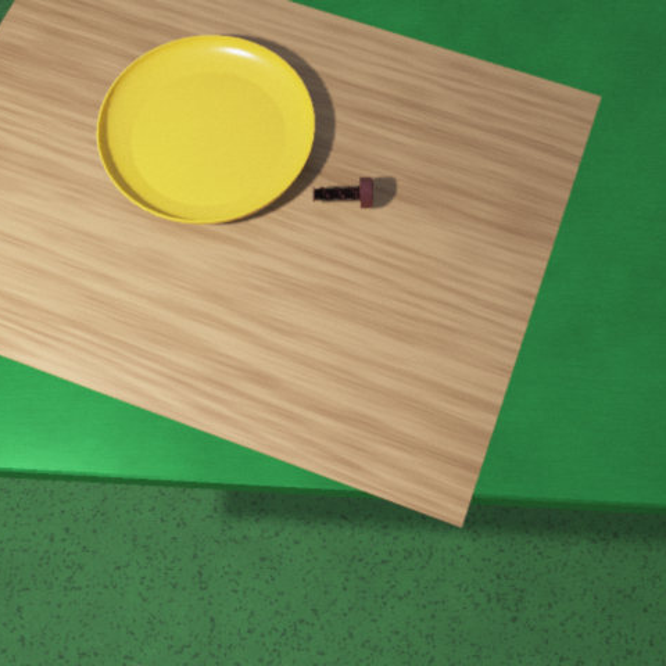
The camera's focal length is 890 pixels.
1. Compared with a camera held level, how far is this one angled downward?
70°
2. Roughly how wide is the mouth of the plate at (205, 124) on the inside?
6 in
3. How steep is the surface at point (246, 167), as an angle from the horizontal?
0°
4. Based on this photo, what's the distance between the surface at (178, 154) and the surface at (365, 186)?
6 in
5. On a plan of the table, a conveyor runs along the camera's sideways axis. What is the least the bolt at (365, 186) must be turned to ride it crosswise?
89°
